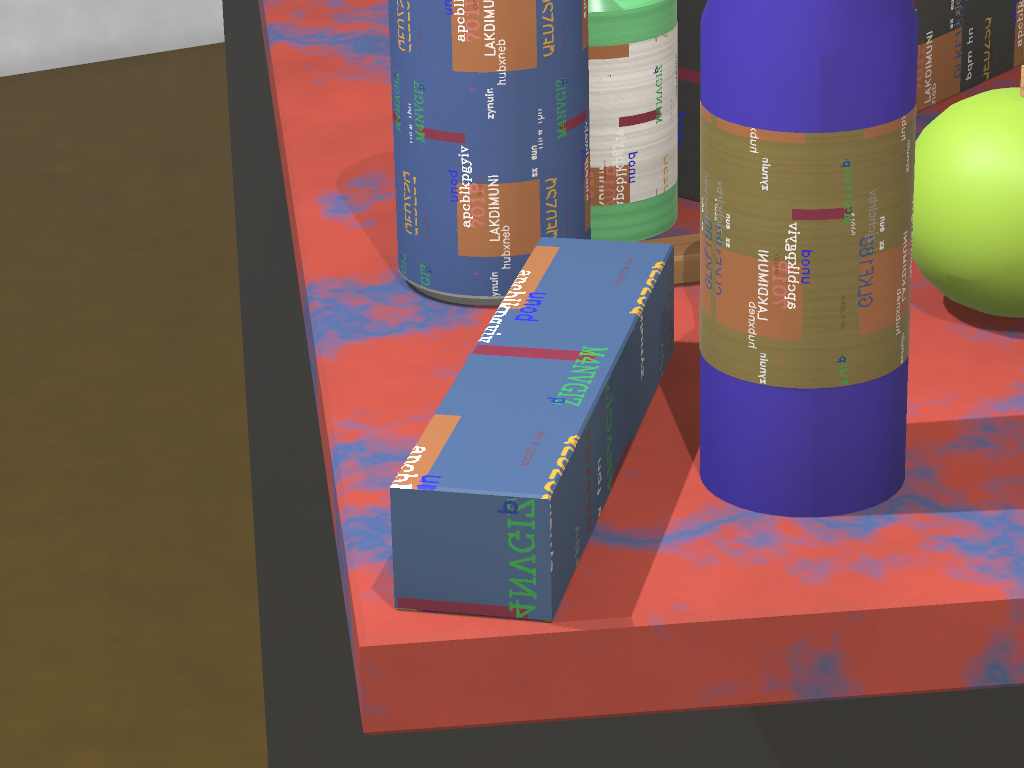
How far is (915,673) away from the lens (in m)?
0.845

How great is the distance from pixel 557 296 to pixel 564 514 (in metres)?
0.126

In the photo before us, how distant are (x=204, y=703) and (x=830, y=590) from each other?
1935mm

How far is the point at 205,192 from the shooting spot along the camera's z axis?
156.38 inches

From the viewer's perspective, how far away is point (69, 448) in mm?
3243

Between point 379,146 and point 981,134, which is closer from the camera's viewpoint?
point 981,134

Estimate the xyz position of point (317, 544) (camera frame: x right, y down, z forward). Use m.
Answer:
(-0.139, 0.114, 2.213)

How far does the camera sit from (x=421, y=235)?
40.80 inches

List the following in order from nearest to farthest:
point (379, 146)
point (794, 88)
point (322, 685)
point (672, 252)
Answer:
point (794, 88), point (672, 252), point (379, 146), point (322, 685)

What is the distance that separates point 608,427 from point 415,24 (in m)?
0.183

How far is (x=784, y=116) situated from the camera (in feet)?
2.751

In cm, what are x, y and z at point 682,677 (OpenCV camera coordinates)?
(4.6, 7.9, 83.7)

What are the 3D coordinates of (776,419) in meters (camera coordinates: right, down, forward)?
(0.074, 0.010, 0.874)

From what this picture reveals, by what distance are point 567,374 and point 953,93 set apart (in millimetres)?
399

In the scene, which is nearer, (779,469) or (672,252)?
(779,469)

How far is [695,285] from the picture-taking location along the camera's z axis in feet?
3.454

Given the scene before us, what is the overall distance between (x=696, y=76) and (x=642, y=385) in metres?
0.202

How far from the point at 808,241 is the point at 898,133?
0.038m

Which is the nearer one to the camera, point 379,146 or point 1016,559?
point 1016,559

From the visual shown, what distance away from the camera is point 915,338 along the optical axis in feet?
3.298

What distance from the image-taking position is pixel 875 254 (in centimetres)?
85.8

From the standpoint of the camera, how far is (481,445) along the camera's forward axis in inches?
33.22

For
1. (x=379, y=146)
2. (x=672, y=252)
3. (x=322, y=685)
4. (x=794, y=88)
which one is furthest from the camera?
(x=322, y=685)
